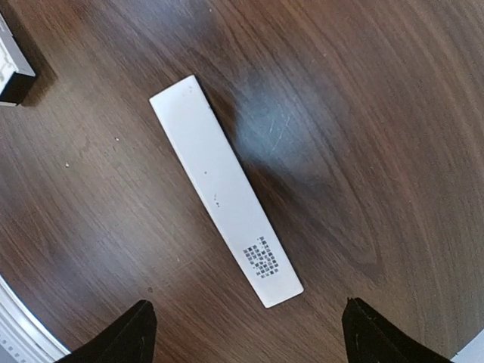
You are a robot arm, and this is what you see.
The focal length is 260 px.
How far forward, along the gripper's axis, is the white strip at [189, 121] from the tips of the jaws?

approximately 7.6 cm

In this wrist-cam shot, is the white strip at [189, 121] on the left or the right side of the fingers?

left

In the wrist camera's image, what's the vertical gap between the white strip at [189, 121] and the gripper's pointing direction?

up 6.2 cm

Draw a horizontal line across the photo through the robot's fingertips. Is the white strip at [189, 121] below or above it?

above

